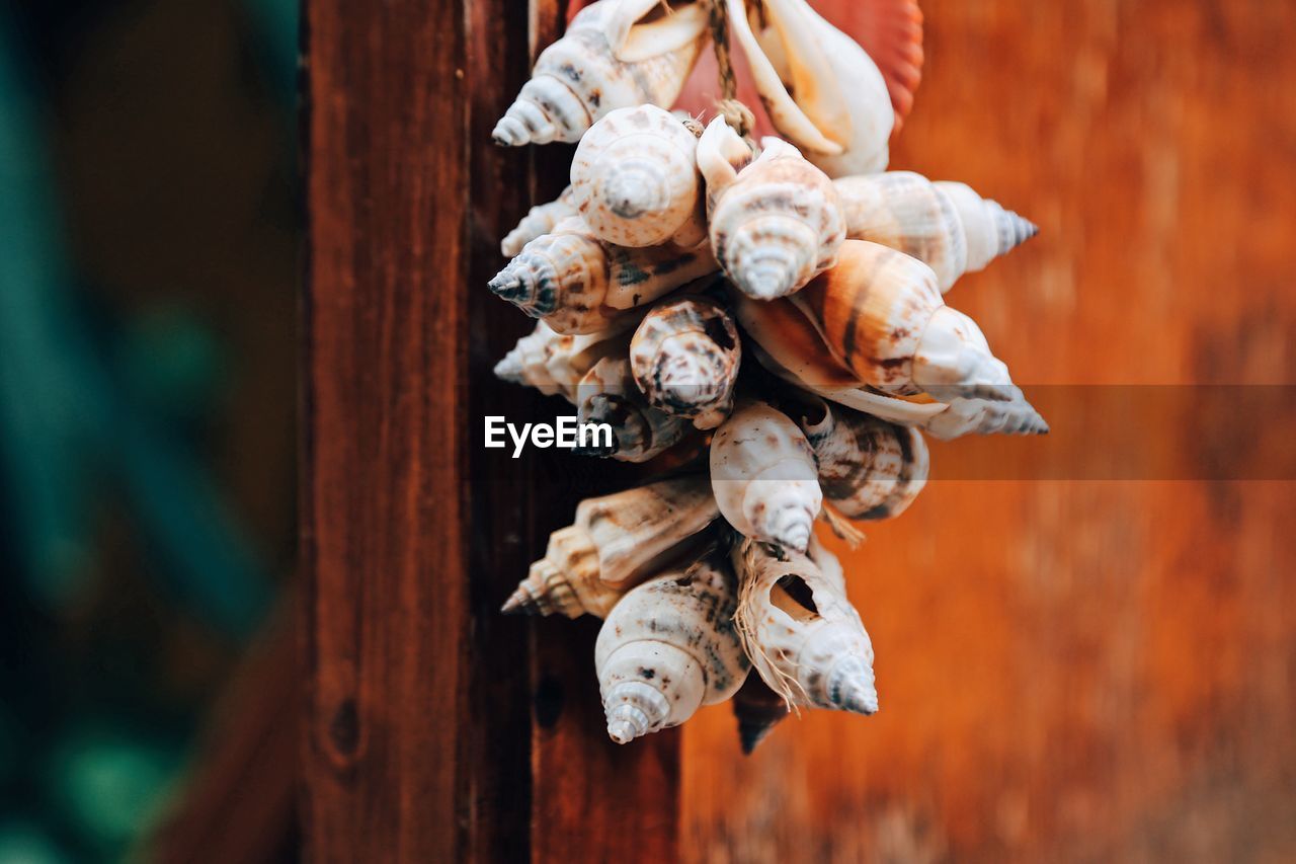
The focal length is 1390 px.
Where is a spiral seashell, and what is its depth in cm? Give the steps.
Position in the image: (593, 278)
Opposite edges: (490, 286), (716, 264)
Size in pixels = √((716 - 490)² + (286 - 264)²) = 227 px
Real size ≈ 3.8 cm
Distance = focal length · real size / size in pixels = 1390 · 3.8 / 227 = 23.3 cm
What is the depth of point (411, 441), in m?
0.308
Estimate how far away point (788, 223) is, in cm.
21.3
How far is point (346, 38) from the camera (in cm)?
31.0
